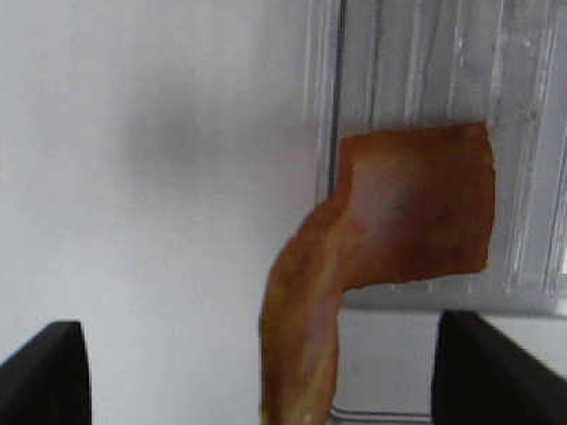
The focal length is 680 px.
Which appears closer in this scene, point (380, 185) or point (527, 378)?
point (527, 378)

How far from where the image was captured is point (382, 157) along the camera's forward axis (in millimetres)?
184

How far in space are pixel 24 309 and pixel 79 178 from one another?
4.4cm

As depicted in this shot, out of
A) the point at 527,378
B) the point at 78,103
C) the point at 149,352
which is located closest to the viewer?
the point at 527,378

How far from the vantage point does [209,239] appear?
196mm

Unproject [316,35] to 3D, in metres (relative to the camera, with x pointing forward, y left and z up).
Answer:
(0.180, -0.009, 0.047)

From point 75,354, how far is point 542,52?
141 millimetres

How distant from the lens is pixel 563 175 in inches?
7.64

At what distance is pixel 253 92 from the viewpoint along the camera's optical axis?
18.4 cm

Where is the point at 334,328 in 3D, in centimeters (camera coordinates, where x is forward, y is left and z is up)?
(13.1, -0.9, -2.2)

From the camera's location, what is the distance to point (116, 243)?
195 mm

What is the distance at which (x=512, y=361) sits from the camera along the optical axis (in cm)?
10.0

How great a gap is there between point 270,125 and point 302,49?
0.02m

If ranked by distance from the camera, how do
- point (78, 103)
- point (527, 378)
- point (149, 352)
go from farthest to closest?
point (149, 352) > point (78, 103) > point (527, 378)

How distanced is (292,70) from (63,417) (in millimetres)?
110

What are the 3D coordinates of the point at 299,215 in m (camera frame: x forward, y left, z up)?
(0.195, -0.005, -0.001)

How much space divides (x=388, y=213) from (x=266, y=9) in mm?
63

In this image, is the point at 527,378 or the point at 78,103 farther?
the point at 78,103

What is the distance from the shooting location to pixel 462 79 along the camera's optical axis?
18.5 centimetres

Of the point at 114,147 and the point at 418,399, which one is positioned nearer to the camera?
the point at 114,147

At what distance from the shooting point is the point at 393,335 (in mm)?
207

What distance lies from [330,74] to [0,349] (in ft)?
0.41

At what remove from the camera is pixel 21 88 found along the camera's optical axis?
0.18 metres
